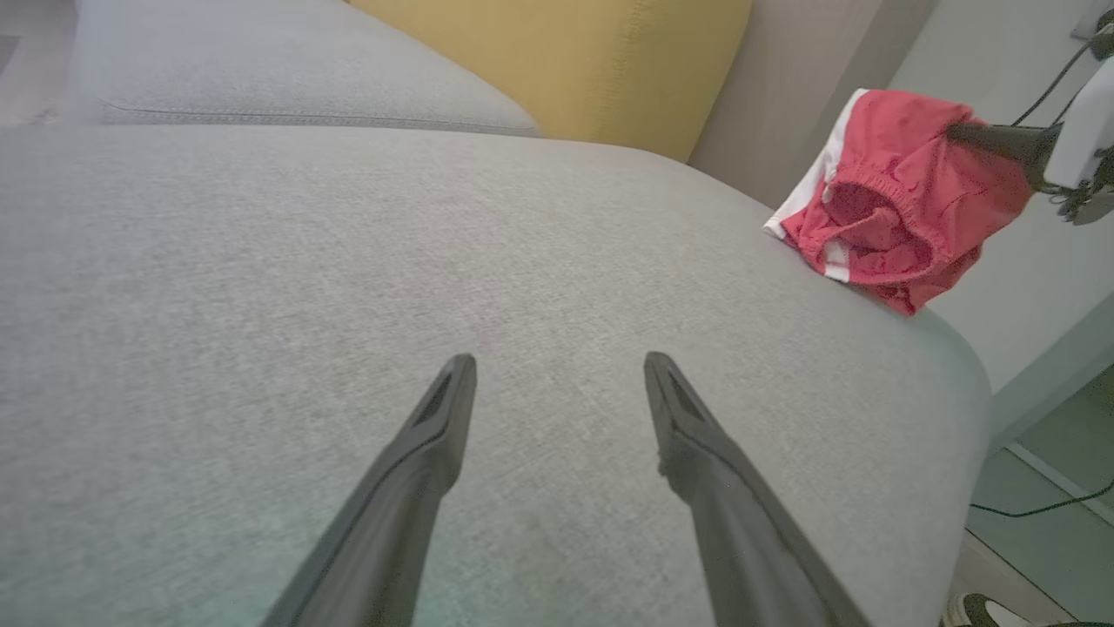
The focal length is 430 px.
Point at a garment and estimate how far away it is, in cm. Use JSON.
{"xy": [902, 197], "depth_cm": 31.4}
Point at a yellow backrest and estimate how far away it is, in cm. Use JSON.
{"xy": [613, 66], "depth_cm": 63.0}
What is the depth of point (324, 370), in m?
0.136
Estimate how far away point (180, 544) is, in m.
0.093
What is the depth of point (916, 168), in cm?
31.1
